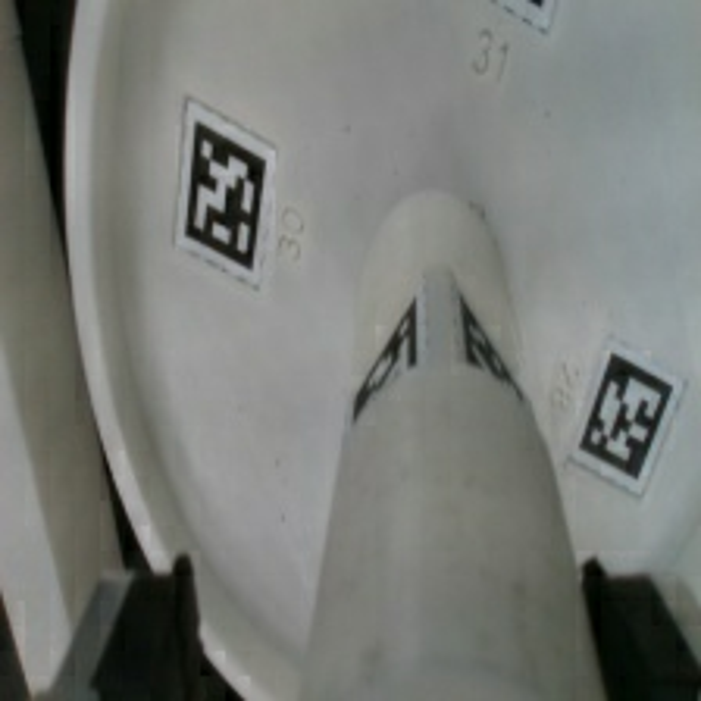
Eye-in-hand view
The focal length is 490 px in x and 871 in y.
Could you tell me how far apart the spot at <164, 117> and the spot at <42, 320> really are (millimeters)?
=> 49
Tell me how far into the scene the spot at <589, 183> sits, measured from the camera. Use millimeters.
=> 131
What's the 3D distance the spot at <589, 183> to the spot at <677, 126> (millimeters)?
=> 22
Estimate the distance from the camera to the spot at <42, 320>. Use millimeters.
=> 141
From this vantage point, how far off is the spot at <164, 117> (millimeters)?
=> 133
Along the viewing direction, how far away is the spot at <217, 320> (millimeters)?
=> 148
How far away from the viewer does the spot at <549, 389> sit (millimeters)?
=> 147
